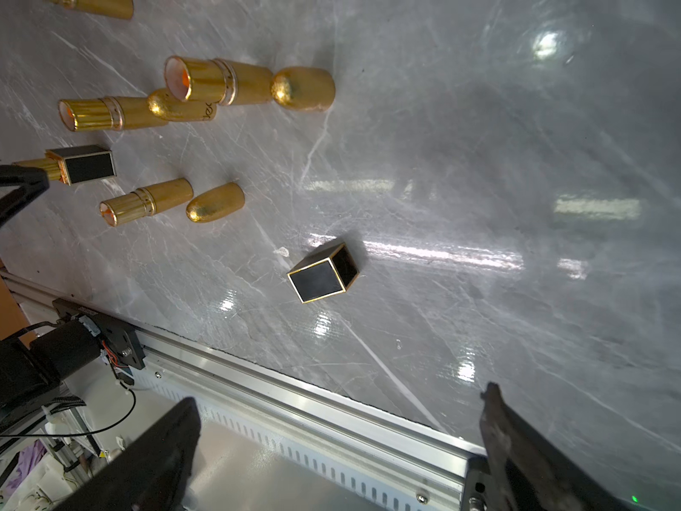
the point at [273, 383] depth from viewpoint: 11.6 inches
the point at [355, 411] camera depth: 9.9 inches
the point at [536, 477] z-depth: 2.9 inches
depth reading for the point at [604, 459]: 6.7 inches
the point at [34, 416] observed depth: 14.0 inches
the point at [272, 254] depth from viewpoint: 8.6 inches
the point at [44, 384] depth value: 13.9 inches
